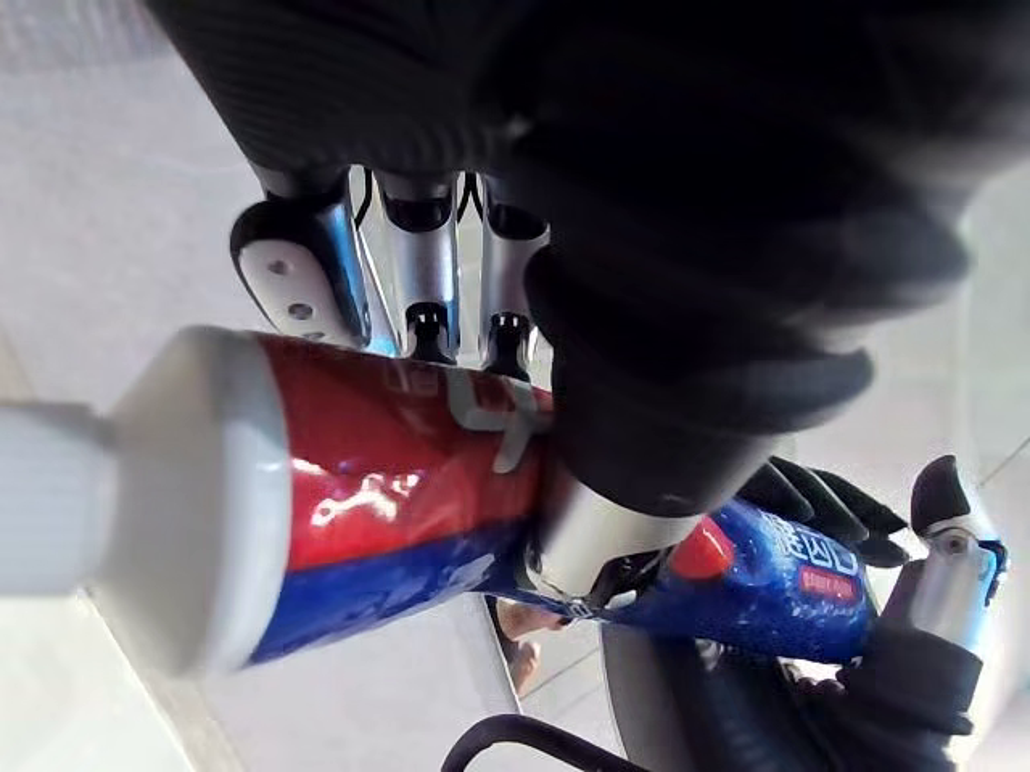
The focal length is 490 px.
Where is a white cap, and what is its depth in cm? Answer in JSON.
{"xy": [55, 467], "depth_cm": 5.3}
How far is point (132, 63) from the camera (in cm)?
37.5
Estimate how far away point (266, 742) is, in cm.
47.5
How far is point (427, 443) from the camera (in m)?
0.074
